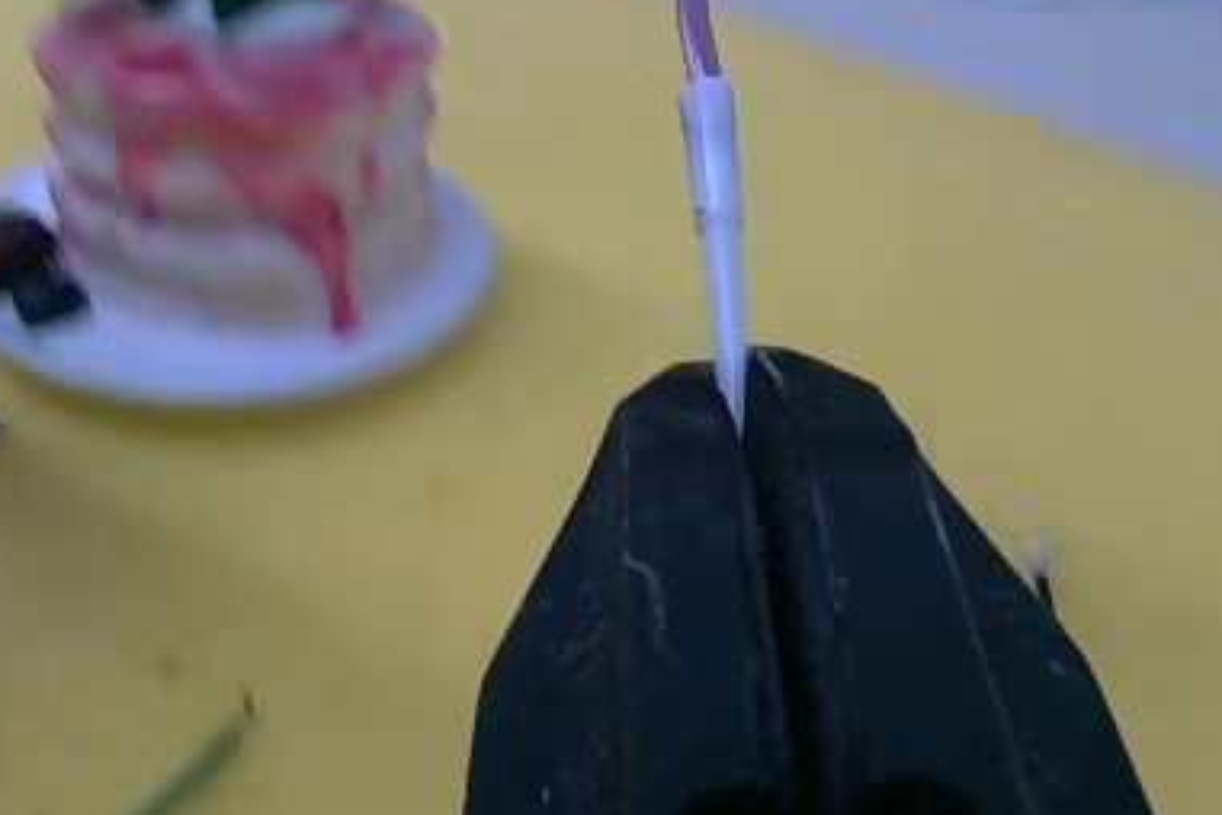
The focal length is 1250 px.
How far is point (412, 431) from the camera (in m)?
0.252
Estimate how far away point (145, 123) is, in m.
0.244
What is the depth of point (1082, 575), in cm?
23.7
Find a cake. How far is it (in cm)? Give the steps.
Location: (238, 117)
Opposite edges: (48, 108), (430, 114)
Size in pixels = sqrt((430 - 48)^2 + (114 - 108)^2) = 382 px
True size: about 7.8 cm
Depth = focal length * true size / size in pixels = 1250 * 7.8 / 382 = 25.5 cm
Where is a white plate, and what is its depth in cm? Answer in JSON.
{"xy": [120, 351], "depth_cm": 24.7}
